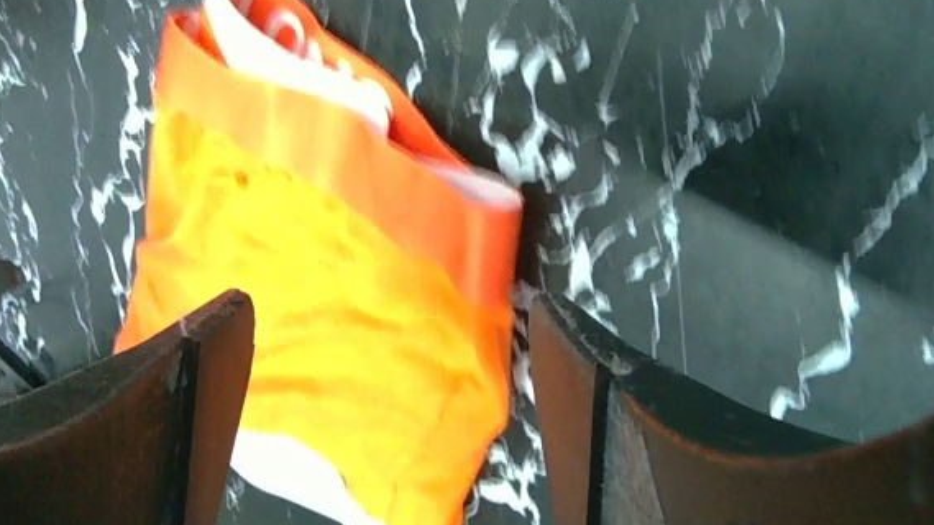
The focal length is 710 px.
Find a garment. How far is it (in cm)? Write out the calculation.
Position in the image: (319, 209)
Edges: (152, 137), (500, 432)
Apparent size = sqrt((500 - 152)**2 + (432 - 137)**2) = 456 px
Actual size ~ 16.8 cm
Depth = focal length * actual size / apparent size = 710 * 16.8 / 456 = 26.2 cm
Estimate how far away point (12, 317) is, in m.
0.501
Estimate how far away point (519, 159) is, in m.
0.207
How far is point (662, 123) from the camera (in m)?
0.179
